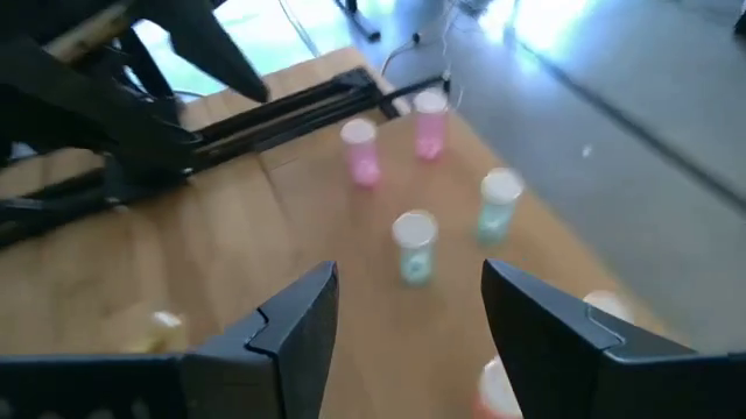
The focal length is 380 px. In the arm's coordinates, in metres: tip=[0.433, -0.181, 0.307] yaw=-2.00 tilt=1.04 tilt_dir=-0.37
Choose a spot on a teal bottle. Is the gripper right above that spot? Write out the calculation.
Teal bottle: pixel (414, 247)
Where the gripper would land: (422, 401)
Gap right in the image: about 0.001 m
Gap up in the image: about 0.074 m
Image right, in the arm's axes = (cos(yaw), sin(yaw)) = (cos(-2.00), sin(-2.00)) = (-0.416, -0.909)
Image up, in the arm's axes = (-sin(yaw), cos(yaw)) = (0.909, -0.416)
Move = gap right * image right + gap up * image up = 0.001 * (-0.416, -0.909) + 0.074 * (0.909, -0.416) = (0.067, -0.032) m
New position = tip + move = (0.433, -0.181) + (0.067, -0.032) = (0.500, -0.213) m
Distance to move = sqrt(0.067^2 + (-0.032)^2) = 0.074 m
Lined up (within 0.02 m)? 0.074 >= 0.02, so no
